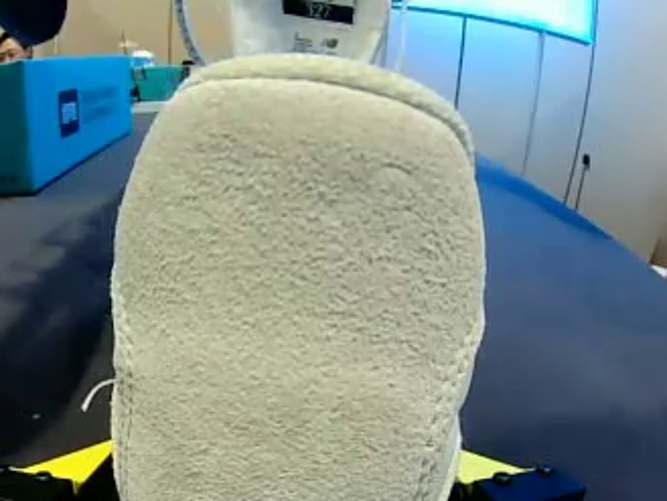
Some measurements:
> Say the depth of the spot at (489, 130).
Approximately 2096mm
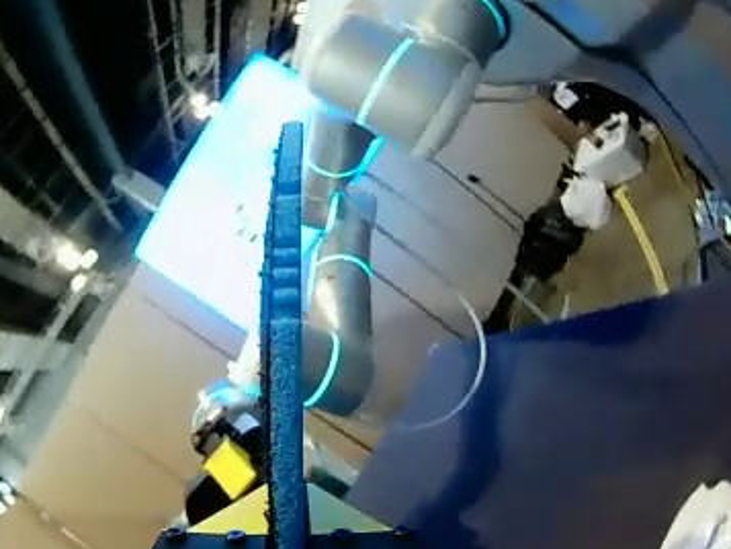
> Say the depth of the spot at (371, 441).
Approximately 2294mm
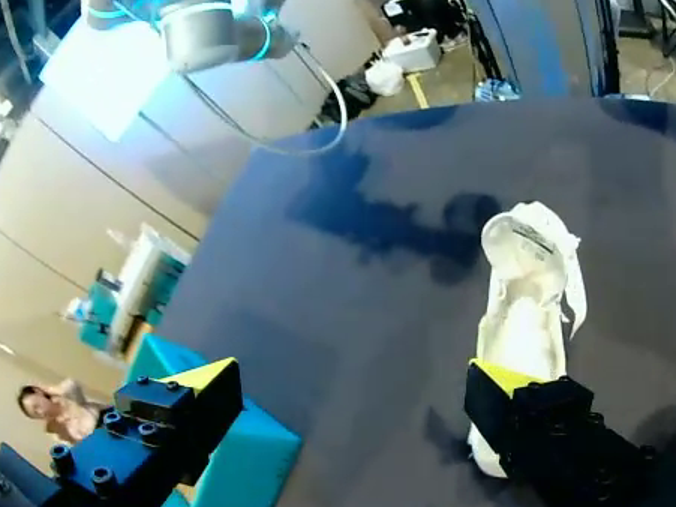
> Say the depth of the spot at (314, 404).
Approximately 412mm
